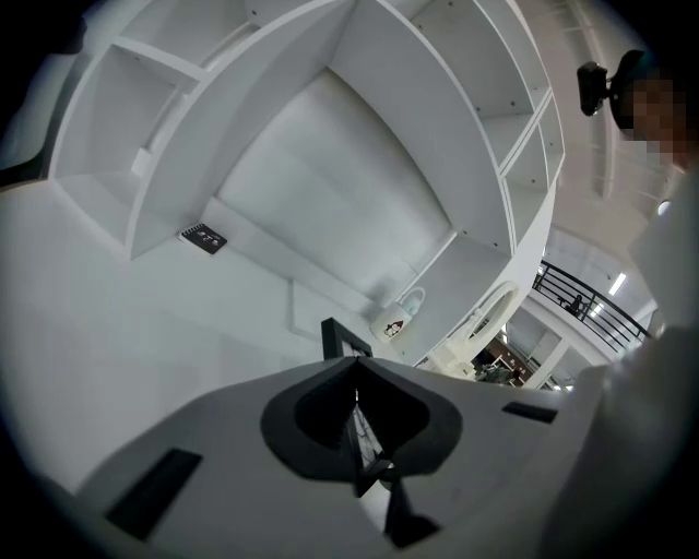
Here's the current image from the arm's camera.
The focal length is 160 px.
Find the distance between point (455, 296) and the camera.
481 millimeters
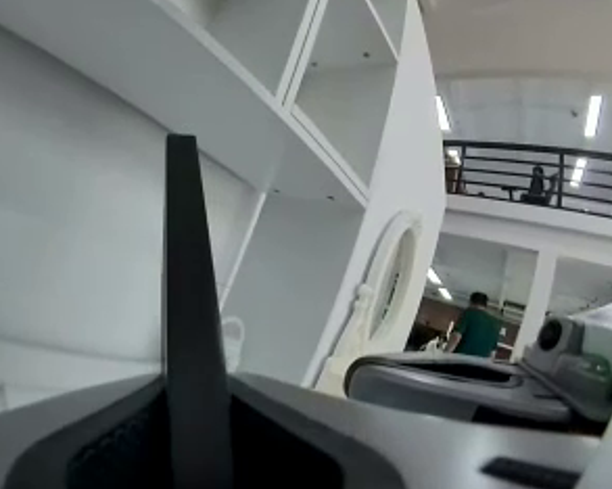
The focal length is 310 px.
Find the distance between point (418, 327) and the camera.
7320 millimeters
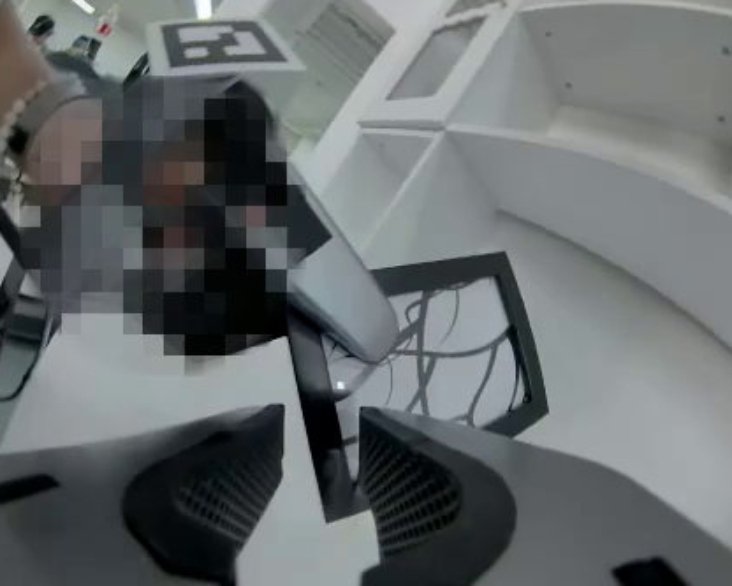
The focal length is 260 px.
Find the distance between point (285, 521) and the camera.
242 millimeters
